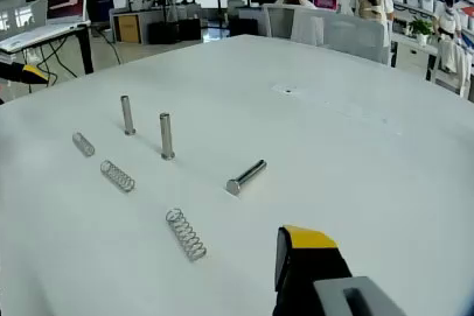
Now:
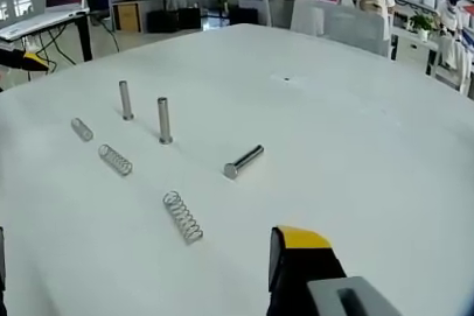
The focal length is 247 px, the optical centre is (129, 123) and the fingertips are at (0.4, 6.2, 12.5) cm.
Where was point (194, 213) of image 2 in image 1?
[197, 231]
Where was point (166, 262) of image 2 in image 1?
[169, 279]
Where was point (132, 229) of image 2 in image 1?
[135, 245]
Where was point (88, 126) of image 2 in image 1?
[89, 141]
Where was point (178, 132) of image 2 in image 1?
[180, 147]
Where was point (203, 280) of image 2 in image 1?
[206, 295]
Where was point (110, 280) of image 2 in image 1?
[112, 295]
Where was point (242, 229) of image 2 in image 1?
[246, 244]
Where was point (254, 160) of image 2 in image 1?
[256, 175]
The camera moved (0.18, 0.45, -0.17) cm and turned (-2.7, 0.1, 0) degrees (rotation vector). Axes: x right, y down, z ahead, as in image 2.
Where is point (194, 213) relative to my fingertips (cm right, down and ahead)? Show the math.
Same point in image 1: (197, 231)
Lens distortion: too large to triangulate
Estimated depth ≈ 20.2 cm
Right of the camera ≈ 5.7 cm
Down from the camera ≈ 7.9 cm
From the fingertips = (right, down, depth) - fingertips = (5.7, 7.9, 20.2) - (0.4, 6.2, 12.5) = (5.3, 1.7, 7.7) cm
Between the fingers? no
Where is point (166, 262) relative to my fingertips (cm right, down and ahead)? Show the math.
Same point in image 1: (169, 279)
Lens distortion: too large to triangulate
Estimated depth ≈ 16.5 cm
Right of the camera ≈ 2.8 cm
Down from the camera ≈ 10.6 cm
From the fingertips = (right, down, depth) - fingertips = (2.8, 10.6, 16.5) - (0.4, 6.2, 12.5) = (2.4, 4.4, 4.0) cm
Between the fingers? no
